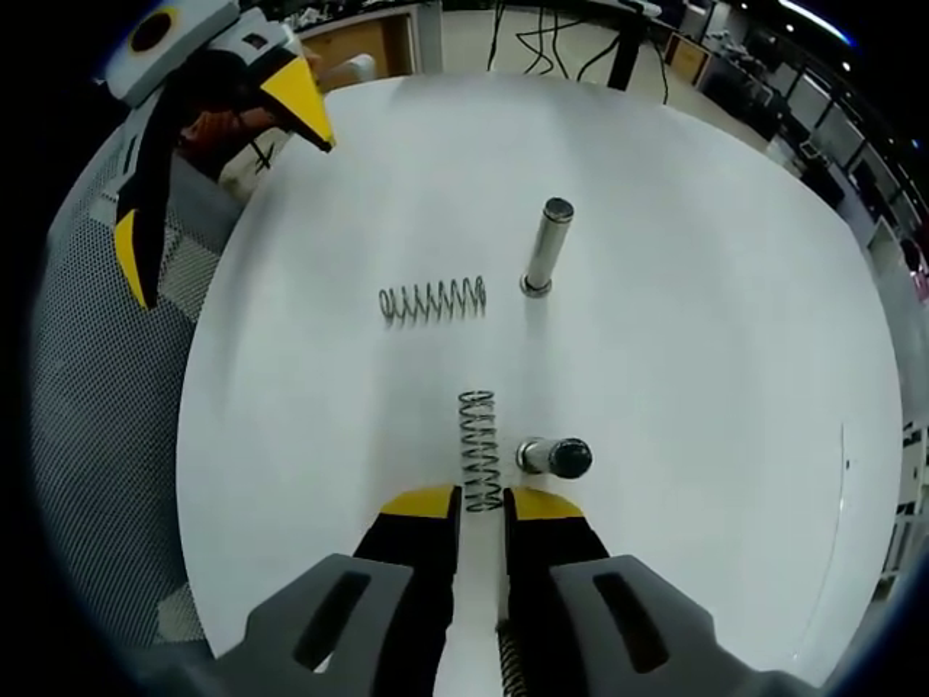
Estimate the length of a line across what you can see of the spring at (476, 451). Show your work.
True size: about 1.5 cm
Edges: (462, 452), (497, 450)
Apparent size = sqrt((497 - 462)^2 + (452 - 450)^2) = 35 px
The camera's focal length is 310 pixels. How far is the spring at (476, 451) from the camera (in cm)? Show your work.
Distance from the camera = focal length * true size / apparent size = 310 * 1.5 / 35 = 13.3 cm
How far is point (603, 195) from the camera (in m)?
0.18
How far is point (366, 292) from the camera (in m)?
0.16
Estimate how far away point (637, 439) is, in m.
0.13
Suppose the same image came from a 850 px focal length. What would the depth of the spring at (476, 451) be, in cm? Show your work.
Distance from the camera = focal length * true size / apparent size = 850 * 1.5 / 35 = 36.4 cm
